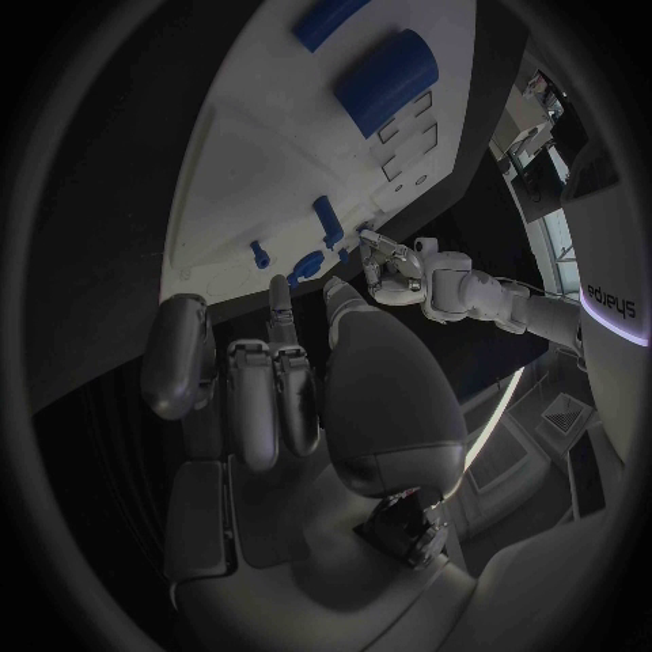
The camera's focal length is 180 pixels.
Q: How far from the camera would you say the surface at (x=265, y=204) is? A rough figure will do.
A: The distance from the camera to the surface at (x=265, y=204) is 13 centimetres.
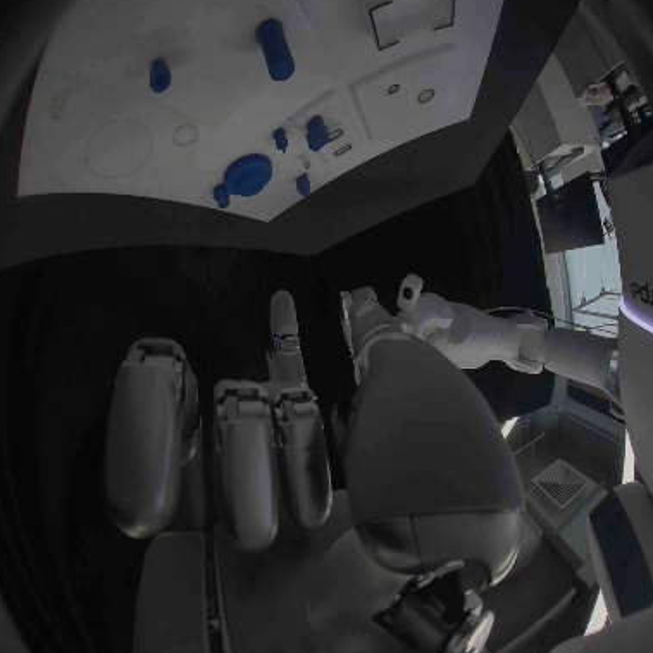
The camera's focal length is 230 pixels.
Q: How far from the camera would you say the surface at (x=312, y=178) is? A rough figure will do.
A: The distance from the camera to the surface at (x=312, y=178) is 35 centimetres.
